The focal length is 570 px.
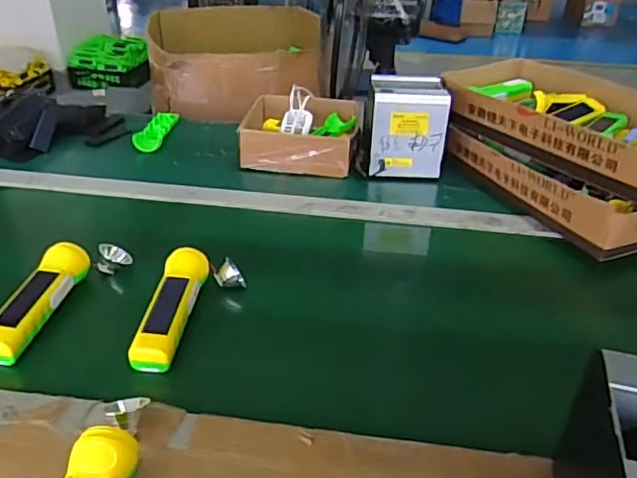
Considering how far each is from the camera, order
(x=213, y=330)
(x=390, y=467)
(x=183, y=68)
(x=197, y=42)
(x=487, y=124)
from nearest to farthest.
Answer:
1. (x=390, y=467)
2. (x=213, y=330)
3. (x=487, y=124)
4. (x=183, y=68)
5. (x=197, y=42)

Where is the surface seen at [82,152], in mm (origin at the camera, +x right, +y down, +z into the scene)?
(-433, -159, 1038)

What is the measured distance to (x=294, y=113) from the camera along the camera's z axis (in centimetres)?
101.2

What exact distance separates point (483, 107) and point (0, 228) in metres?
0.96

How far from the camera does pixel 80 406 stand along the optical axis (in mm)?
540

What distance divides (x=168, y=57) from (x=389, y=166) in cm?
78.6

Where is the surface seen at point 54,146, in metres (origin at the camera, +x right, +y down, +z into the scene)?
(-0.481, -0.169, 1.031)

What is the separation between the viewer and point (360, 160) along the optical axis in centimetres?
98.9

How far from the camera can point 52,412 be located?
0.54m

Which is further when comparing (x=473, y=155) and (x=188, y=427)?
(x=473, y=155)

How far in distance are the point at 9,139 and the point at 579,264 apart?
37.19 inches

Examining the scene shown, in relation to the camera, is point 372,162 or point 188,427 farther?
point 372,162

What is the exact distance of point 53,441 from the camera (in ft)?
1.67

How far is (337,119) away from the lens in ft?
3.41

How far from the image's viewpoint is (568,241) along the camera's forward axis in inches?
31.90

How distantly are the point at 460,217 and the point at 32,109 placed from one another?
0.78 m

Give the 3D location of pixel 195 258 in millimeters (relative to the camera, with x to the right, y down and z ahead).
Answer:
(-149, 24, 685)

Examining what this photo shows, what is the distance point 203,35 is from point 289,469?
162.5 centimetres

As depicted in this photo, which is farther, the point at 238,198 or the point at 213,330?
the point at 238,198

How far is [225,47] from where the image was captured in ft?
6.04

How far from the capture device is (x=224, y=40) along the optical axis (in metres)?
1.83

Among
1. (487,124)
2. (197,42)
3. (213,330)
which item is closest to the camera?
(213,330)

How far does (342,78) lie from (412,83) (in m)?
0.46
